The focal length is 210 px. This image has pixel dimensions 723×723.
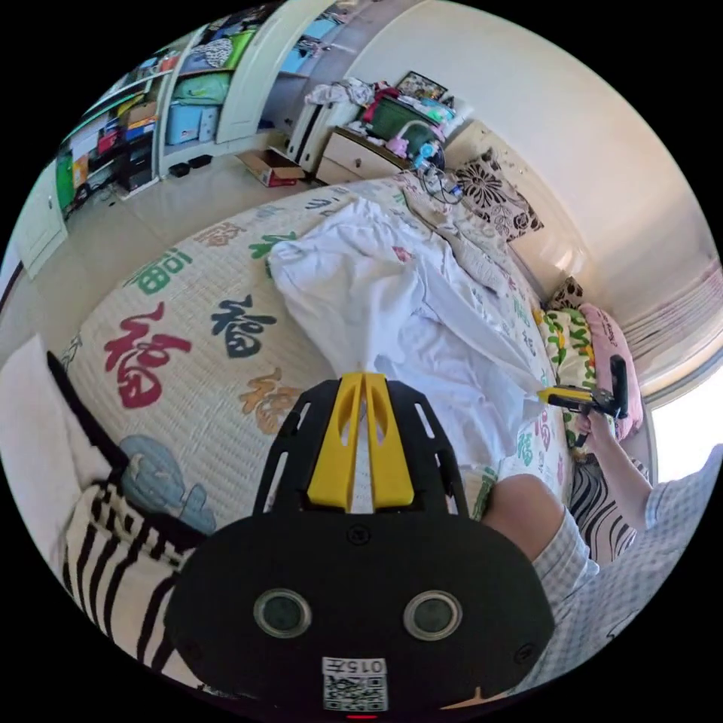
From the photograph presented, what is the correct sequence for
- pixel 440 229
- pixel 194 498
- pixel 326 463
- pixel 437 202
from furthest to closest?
1. pixel 437 202
2. pixel 440 229
3. pixel 194 498
4. pixel 326 463

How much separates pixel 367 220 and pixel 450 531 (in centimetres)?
53.3

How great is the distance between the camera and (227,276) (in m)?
0.231

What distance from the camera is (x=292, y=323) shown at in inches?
9.91

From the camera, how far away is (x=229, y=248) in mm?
245

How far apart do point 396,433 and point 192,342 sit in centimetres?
23.5

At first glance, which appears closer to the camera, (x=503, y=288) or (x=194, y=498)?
(x=194, y=498)

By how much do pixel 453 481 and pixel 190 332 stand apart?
270mm

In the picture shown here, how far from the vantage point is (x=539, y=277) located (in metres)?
1.194

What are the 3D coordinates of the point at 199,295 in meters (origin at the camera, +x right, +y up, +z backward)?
(-0.204, 0.090, -0.205)

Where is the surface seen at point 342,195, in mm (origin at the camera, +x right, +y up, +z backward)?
(-59, 443, -434)

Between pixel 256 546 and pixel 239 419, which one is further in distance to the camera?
pixel 239 419

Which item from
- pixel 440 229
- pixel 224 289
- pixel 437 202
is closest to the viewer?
pixel 224 289

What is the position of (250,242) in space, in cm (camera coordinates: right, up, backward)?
(-17.7, 19.5, -26.5)

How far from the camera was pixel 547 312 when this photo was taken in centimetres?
95.9

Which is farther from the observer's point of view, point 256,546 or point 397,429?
point 397,429

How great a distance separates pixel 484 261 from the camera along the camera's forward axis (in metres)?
0.579

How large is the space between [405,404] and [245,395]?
175 mm

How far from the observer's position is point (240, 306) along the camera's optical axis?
0.229 metres

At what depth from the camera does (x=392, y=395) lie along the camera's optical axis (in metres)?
0.103

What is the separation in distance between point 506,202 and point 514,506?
1421 millimetres

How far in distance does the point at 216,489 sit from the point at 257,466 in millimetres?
49

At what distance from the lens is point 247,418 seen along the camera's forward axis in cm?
19.0
